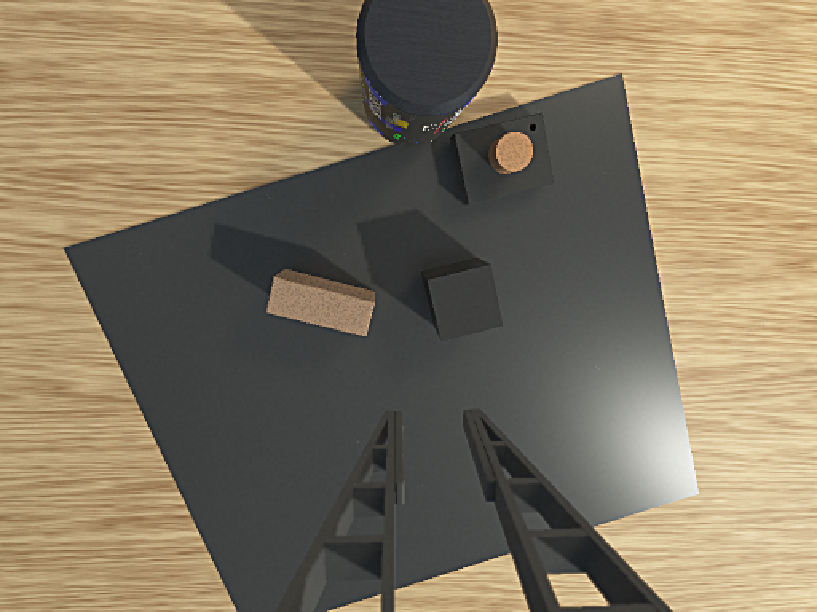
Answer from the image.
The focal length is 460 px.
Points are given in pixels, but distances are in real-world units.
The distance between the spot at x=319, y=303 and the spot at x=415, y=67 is 16.0 cm.
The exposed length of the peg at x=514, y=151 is 2.1 cm.
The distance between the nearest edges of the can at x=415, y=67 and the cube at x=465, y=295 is 9.0 cm.
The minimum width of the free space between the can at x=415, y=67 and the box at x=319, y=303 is 10.9 cm.
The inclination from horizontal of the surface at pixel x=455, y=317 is 0 degrees.
